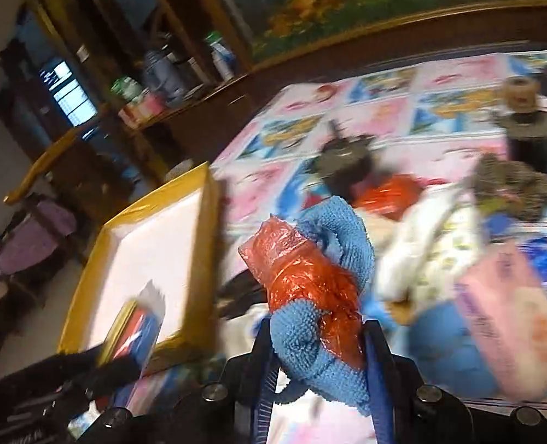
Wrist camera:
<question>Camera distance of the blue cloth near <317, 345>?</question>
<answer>0.100 metres.</answer>
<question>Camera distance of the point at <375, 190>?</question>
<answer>0.293 metres.</answer>
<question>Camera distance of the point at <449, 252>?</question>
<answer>0.196 metres.</answer>
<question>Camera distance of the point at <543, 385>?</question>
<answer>0.111 metres.</answer>
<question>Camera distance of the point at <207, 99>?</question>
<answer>1.608 metres.</answer>
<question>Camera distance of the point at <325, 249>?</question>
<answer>0.130 metres.</answer>
